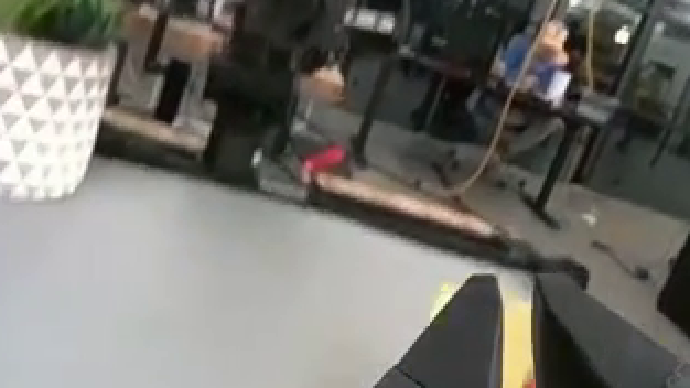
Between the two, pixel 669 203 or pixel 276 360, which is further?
pixel 669 203

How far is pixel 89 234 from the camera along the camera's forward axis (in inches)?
22.36

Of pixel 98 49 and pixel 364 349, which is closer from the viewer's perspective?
pixel 364 349

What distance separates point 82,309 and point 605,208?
517.3 centimetres

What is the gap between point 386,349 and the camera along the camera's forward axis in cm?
53.7

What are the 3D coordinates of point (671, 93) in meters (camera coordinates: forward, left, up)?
(5.061, -2.446, 0.755)

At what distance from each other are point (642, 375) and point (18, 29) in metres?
0.58

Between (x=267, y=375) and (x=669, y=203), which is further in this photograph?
(x=669, y=203)

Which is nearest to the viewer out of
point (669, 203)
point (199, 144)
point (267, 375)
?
point (267, 375)

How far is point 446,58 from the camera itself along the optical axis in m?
4.49

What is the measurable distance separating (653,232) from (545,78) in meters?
1.49

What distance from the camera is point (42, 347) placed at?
1.387ft

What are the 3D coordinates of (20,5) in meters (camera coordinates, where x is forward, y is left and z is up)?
(0.563, 0.232, 0.138)

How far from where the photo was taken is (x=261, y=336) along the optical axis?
1.648 ft

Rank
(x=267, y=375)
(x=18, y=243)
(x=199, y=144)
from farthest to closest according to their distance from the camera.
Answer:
(x=199, y=144) → (x=18, y=243) → (x=267, y=375)

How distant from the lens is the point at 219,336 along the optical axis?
48.6cm

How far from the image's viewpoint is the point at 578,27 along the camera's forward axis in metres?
4.83

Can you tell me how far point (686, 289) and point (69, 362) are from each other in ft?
11.85

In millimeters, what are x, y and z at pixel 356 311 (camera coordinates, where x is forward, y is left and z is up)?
(581, -11, -94)

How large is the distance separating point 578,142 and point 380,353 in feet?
15.18

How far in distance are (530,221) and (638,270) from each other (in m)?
0.72

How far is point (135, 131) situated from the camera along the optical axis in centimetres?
78.1

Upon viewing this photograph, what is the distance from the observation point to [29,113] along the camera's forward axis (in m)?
0.57
